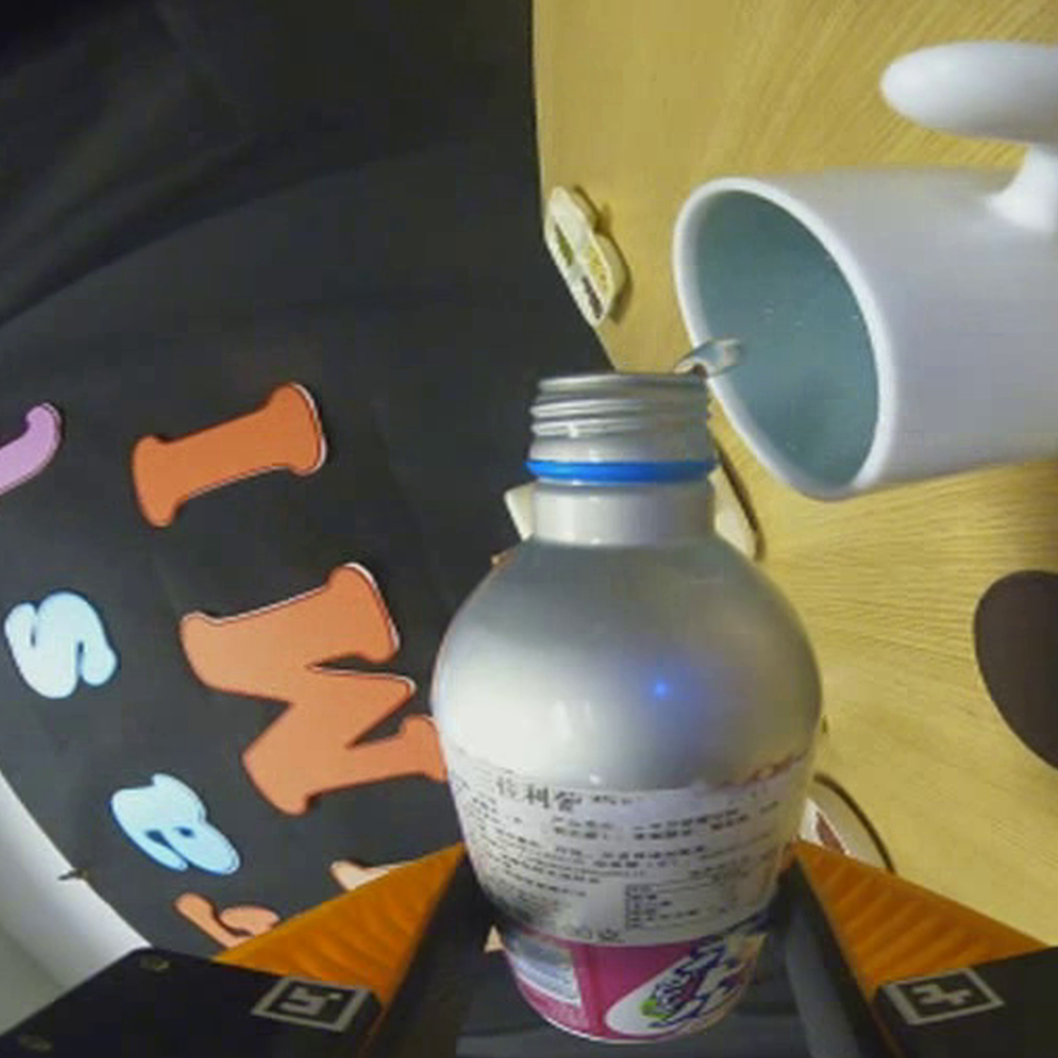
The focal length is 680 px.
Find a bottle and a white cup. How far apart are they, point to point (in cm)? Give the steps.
Bottle: at (622, 674), depth ≈ 9.1 cm
White cup: at (956, 262), depth ≈ 7.2 cm
Offset across the image ≈ 7.9 cm
Depth offset = 9.1 − 7.2 = 1.9 cm
Distance = √(offset across the image² + depth offset²) = √(7.9² + 1.9²) = 8.1 cm
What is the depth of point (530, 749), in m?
0.09
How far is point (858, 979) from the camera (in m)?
0.08
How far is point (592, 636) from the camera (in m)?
0.09
